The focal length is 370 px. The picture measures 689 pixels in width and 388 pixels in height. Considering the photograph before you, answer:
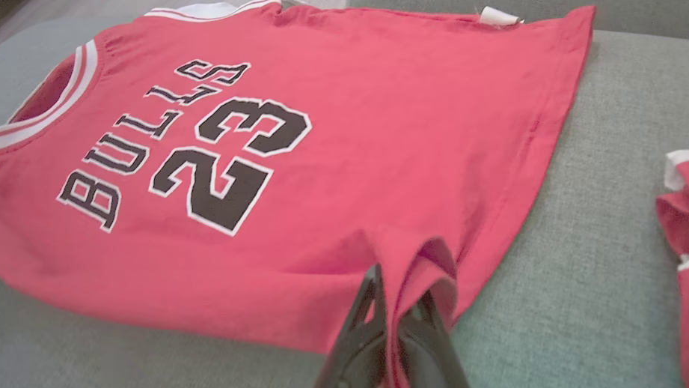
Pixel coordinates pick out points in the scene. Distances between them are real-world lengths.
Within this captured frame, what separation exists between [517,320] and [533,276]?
0.022m

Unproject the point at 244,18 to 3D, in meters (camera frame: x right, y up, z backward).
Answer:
(-0.087, 0.154, -0.361)

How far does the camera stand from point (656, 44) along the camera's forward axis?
0.765ft

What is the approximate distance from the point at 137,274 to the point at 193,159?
0.076m

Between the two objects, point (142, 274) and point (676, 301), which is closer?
point (676, 301)

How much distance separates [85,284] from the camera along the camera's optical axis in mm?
196

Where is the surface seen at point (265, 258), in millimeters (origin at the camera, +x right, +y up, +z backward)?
(-39, -32, -187)

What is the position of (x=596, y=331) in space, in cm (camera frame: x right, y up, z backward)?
(10.0, -5.4, -13.0)

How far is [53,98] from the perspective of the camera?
330 mm

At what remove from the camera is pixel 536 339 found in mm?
134

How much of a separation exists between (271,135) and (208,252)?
0.258 feet

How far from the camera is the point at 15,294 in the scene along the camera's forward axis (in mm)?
232

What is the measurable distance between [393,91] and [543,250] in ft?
0.446

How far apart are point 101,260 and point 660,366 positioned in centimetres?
27.3

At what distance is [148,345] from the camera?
0.184 meters

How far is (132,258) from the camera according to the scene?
210mm

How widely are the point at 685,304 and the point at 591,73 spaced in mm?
165

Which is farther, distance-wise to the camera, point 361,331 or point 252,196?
point 252,196

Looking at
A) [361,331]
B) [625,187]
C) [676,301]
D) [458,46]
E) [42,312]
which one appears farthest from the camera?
[458,46]

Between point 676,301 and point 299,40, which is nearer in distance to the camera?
point 676,301

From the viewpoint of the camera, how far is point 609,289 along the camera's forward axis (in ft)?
0.451

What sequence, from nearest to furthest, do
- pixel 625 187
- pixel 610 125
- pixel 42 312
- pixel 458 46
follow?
pixel 625 187, pixel 610 125, pixel 42 312, pixel 458 46

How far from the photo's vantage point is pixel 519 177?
0.571 ft
